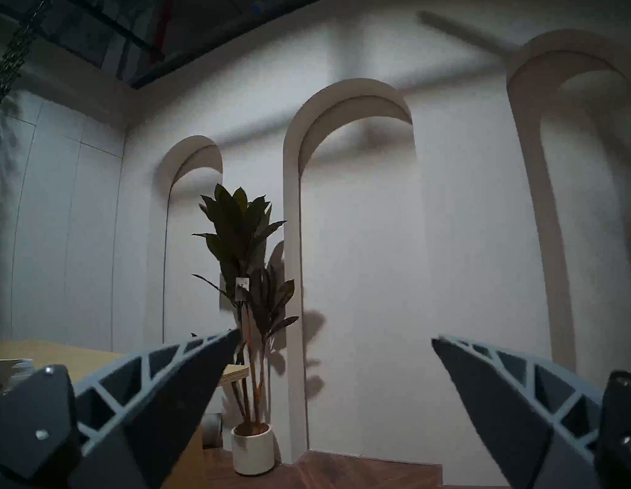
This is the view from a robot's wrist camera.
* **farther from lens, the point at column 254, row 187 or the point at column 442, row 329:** point at column 254, row 187
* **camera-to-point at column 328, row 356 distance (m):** 1.75
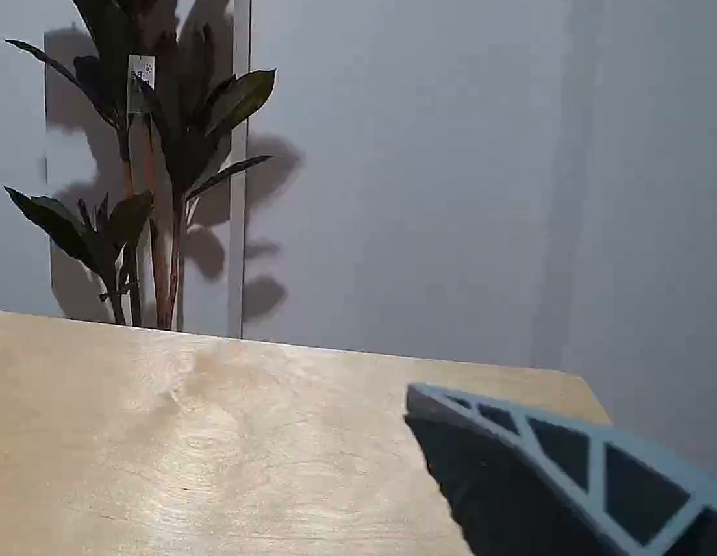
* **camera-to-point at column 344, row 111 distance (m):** 1.63
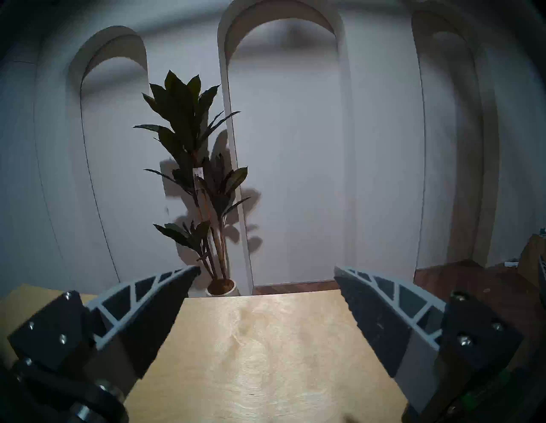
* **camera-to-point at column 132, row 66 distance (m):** 1.35
